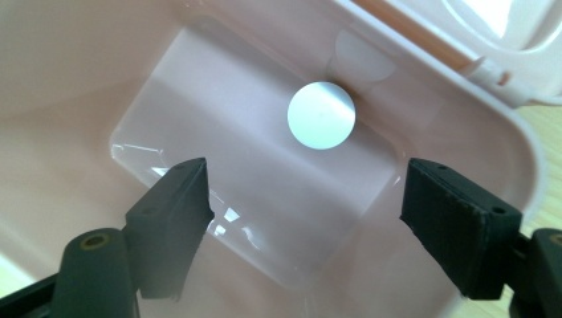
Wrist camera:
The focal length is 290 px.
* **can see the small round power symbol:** N
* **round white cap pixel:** (321,114)
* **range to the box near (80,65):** 17.6 centimeters
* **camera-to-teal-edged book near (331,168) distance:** not in this picture
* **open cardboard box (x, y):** no open cardboard box in this image
